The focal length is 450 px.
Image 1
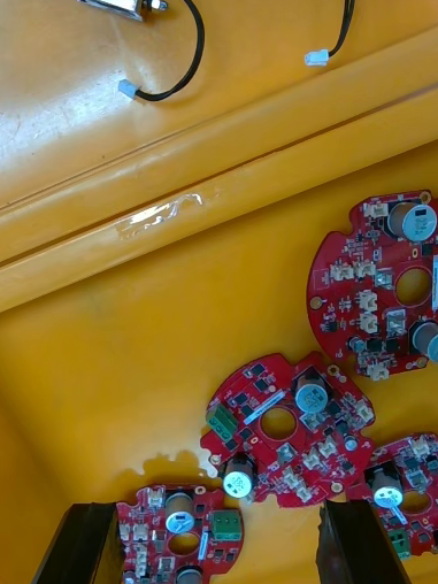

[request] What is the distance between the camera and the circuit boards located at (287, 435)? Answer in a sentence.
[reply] From the viewpoint of this photo, the circuit boards located at (287, 435) is 24.9 cm away.
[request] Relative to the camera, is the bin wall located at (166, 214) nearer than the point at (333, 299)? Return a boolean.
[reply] True
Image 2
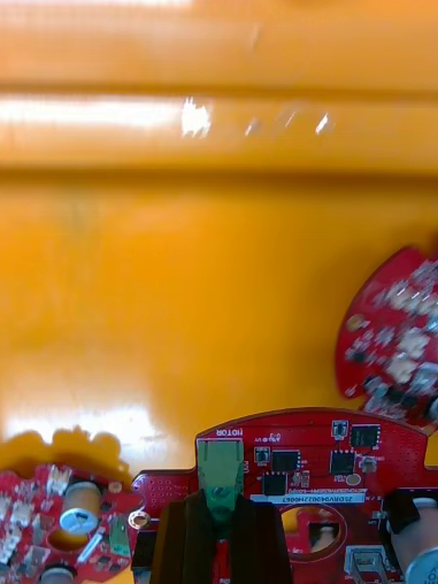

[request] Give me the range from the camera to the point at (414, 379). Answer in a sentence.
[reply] The point at (414, 379) appears at a camera distance of 18.0 cm.
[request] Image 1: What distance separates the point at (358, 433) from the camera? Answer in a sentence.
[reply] Relative to the camera, the point at (358, 433) sits at a depth of 23.9 cm.
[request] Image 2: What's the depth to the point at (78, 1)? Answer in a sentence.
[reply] The distance between the lens and the point at (78, 1) is 14.6 cm.
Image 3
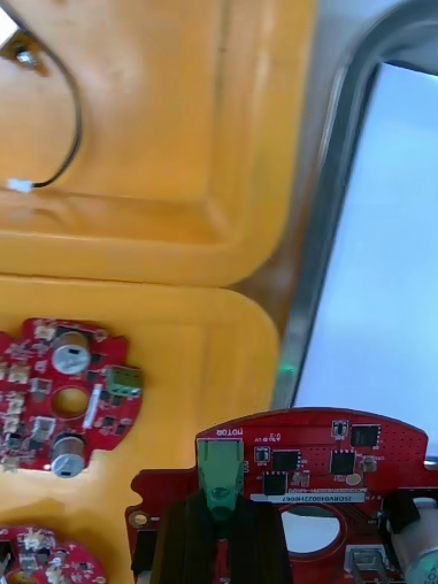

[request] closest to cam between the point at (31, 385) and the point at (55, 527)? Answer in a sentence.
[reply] When the point at (31, 385) and the point at (55, 527) are compared by distance to the camera, the closer is the point at (31, 385).
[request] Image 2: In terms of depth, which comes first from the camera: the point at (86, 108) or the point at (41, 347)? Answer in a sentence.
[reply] Between the point at (86, 108) and the point at (41, 347), the one more in the foreground is the point at (86, 108).
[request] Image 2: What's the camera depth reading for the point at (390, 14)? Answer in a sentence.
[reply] Relative to the camera, the point at (390, 14) sits at a depth of 14.6 cm.
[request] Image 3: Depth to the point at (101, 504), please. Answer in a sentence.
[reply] The point at (101, 504) has a depth from the camera of 26.9 cm.
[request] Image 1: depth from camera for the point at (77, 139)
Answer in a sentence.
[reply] The range from the camera to the point at (77, 139) is 20.9 cm.
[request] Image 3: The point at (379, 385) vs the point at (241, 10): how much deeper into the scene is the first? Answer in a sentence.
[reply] Subtracting the depth of the point at (241, 10) from that of the point at (379, 385) gives 7.3 cm.
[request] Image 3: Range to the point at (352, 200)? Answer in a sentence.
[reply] The point at (352, 200) sits 22.3 cm from the camera.
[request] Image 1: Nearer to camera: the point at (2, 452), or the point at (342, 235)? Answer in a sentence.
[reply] Between the point at (2, 452) and the point at (342, 235), the one closer to the camera is the point at (342, 235).
